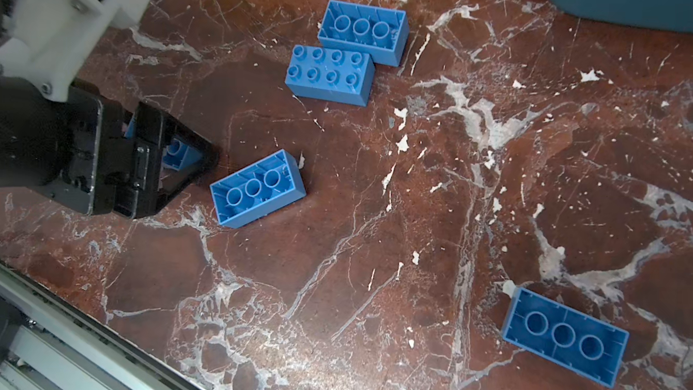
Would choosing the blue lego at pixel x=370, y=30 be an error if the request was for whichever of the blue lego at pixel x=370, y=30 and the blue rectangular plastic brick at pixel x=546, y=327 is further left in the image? no
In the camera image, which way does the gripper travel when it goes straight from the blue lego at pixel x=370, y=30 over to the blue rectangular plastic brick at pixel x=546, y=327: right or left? right
